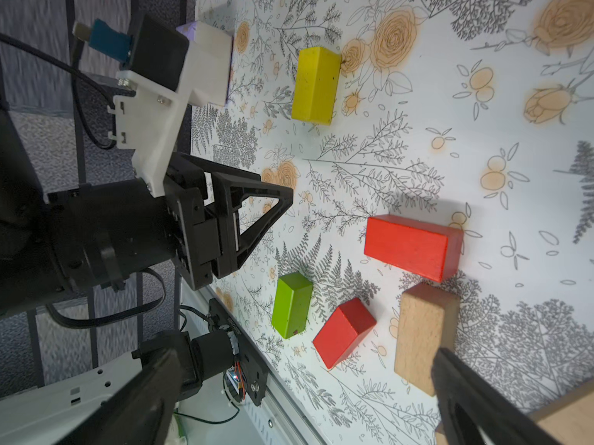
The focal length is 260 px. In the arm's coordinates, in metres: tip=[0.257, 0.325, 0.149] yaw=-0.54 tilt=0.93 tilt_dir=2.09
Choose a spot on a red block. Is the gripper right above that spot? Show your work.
Red block: pixel (418, 246)
Going straight down, the gripper lands at: (452, 283)
Error right in the picture ≈ -0.011 m
Error up in the picture ≈ 0.027 m
Picture right, in the arm's axes = (cos(yaw), sin(yaw)) = (cos(-0.54), sin(-0.54)) = (0.858, -0.514)
Picture up, in the arm's axes = (-sin(yaw), cos(yaw)) = (0.514, 0.858)
Move = error right × picture right + error up × picture up = -0.011 × (0.858, -0.514) + 0.027 × (0.514, 0.858) = (0.004, 0.029) m
Goal = tip + move = (0.257, 0.325) + (0.004, 0.029) = (0.261, 0.354) m
Length of the move = √(0.004² + 0.029²) = 0.029 m
Lined up (within 0.02 m)? 0.029 ≥ 0.02, so no
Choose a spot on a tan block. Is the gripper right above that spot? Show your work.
Tan block: pixel (428, 308)
Going straight down, the gripper lands at: (452, 283)
Error right in the picture ≈ -0.004 m
Error up in the picture ≈ -0.011 m
Picture right, in the arm's axes = (cos(yaw), sin(yaw)) = (cos(-0.54), sin(-0.54)) = (0.858, -0.514)
Picture up, in the arm's axes = (-sin(yaw), cos(yaw)) = (0.514, 0.858)
Move = error right × picture right + error up × picture up = -0.004 × (0.858, -0.514) + (-0.011) × (0.514, 0.858) = (-0.009, -0.007) m
Goal = tip + move = (0.257, 0.325) + (-0.009, -0.007) = (0.248, 0.318) m
Length of the move = √((-0.009)² + (-0.007)²) = 0.011 m
Lined up (within 0.02 m)? 0.011 < 0.02, so yes
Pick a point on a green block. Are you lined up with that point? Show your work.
Green block: pixel (294, 286)
Going straight down, the gripper lands at: (452, 283)
Error right in the picture ≈ -0.149 m
Error up in the picture ≈ -0.035 m
Picture right, in the arm's axes = (cos(yaw), sin(yaw)) = (cos(-0.54), sin(-0.54)) = (0.858, -0.514)
Picture up, in the arm's axes = (-sin(yaw), cos(yaw)) = (0.514, 0.858)
Move = error right × picture right + error up × picture up = -0.149 × (0.858, -0.514) + (-0.035) × (0.514, 0.858) = (-0.146, 0.047) m
Goal = tip + move = (0.257, 0.325) + (-0.146, 0.047) = (0.111, 0.372) m
Length of the move = √((-0.146)² + 0.047²) = 0.153 m
Lined up (within 0.02 m)? 0.153 ≥ 0.02, so no
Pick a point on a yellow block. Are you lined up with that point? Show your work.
Yellow block: pixel (317, 75)
Going straight down, the gripper lands at: (452, 283)
Error right in the picture ≈ -0.108 m
Error up in the picture ≈ 0.160 m
Picture right, in the arm's axes = (cos(yaw), sin(yaw)) = (cos(-0.54), sin(-0.54)) = (0.858, -0.514)
Picture up, in the arm's axes = (-sin(yaw), cos(yaw)) = (0.514, 0.858)
Move = error right × picture right + error up × picture up = -0.108 × (0.858, -0.514) + 0.160 × (0.514, 0.858) = (-0.010, 0.193) m
Goal = tip + move = (0.257, 0.325) + (-0.010, 0.193) = (0.247, 0.518) m
Length of the move = √((-0.010)² + 0.193²) = 0.193 m
Lined up (within 0.02 m)? 0.193 ≥ 0.02, so no
